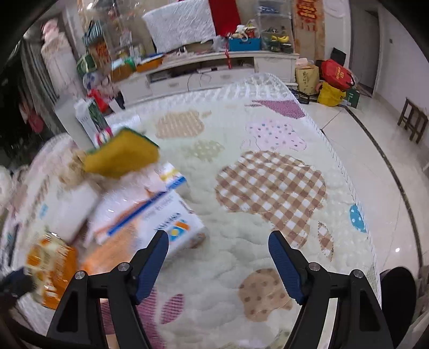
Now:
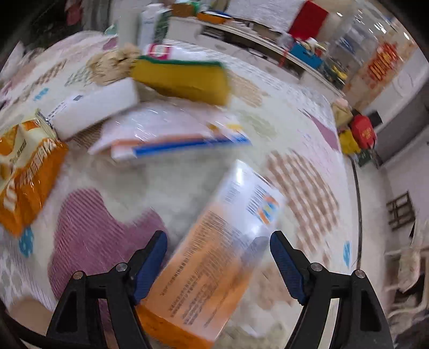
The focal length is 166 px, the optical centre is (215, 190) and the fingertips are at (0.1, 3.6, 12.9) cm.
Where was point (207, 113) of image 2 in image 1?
[145, 176]
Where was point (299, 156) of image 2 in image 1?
[255, 153]
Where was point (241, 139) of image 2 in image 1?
[177, 182]
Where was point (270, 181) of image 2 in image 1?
[227, 198]
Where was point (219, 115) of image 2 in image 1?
[154, 172]
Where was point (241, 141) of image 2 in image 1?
[178, 184]
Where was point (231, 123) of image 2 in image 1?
[166, 173]
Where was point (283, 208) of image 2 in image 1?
[248, 216]
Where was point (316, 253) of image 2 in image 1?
[313, 242]
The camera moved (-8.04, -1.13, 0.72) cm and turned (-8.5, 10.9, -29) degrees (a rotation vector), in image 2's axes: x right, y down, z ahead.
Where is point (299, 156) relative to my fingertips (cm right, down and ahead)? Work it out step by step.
Same point in image 1: (255, 153)
Lens distortion: too large to triangulate
Estimated depth: about 21.2 cm
Right of the camera: about 12.0 cm
Down from the camera: about -5.0 cm
From the fingertips = (right, down, depth) - fingertips = (12.0, -5.0, 21.2) - (0.1, 3.6, 12.9) = (11.9, -8.6, 8.3) cm
Between the fingers? no
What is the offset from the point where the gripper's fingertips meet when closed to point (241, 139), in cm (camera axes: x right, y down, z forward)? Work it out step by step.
Same point in image 1: (177, 182)
Lens distortion: small
Without the rotation = (177, 182) rotated by (8.5, -10.9, 29) degrees = (158, 129)
Shift in x = 158 - 241 = -83 px
Pixels from centre = 158 - 215 = -57 px
Depth = (focal length * move right - pixels from centre * move ahead) / shift = (166 * (-8.04) - (-57) * 0.72) / (-83) = (-1334.64 - (-41.04)) / (-83) = -1293.6 / (-83) = 15.6 cm
Right of the camera: about 2.5 cm
Down from the camera: about -5.0 cm
From the fingertips = (right, down, depth) - fingertips = (2.5, -5.0, 15.6) - (0.1, 3.6, 12.9) = (2.4, -8.6, 2.7) cm
Between the fingers? no
